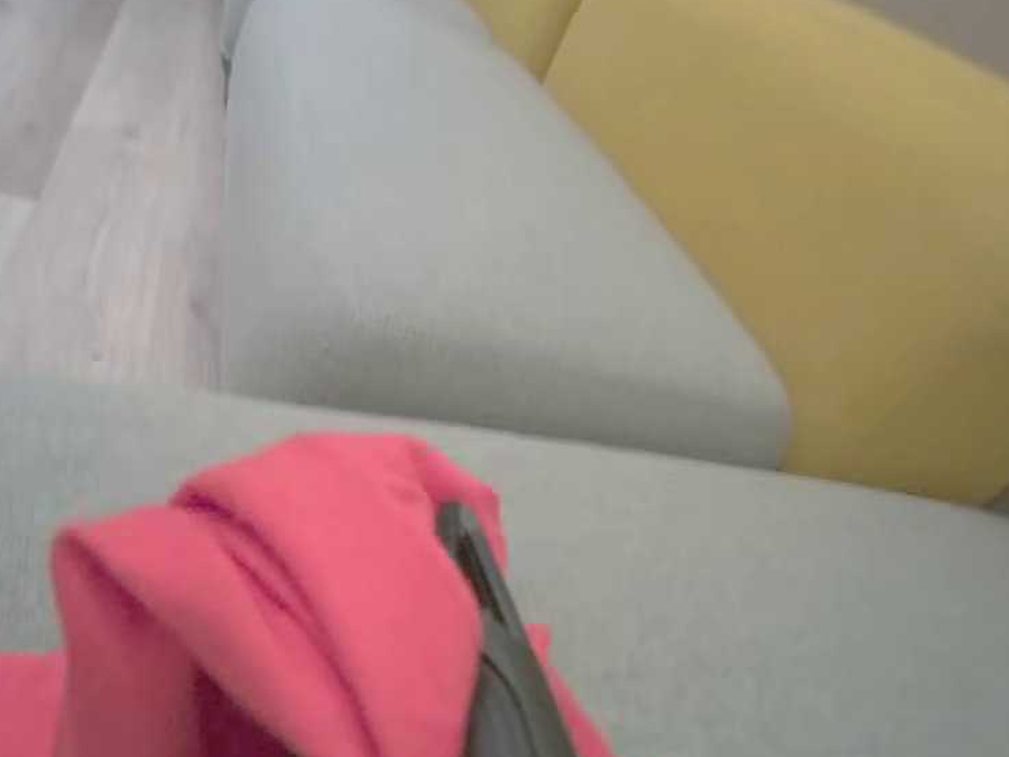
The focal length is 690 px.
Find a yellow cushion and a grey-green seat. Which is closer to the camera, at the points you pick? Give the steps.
Yellow cushion: at (956, 257), depth ≈ 63.0 cm
Grey-green seat: at (914, 720), depth ≈ 39.8 cm
Depths: 39.8 < 63.0
Closer: grey-green seat
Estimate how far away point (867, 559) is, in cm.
51.7
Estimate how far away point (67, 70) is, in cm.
146.3
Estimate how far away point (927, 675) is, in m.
0.436
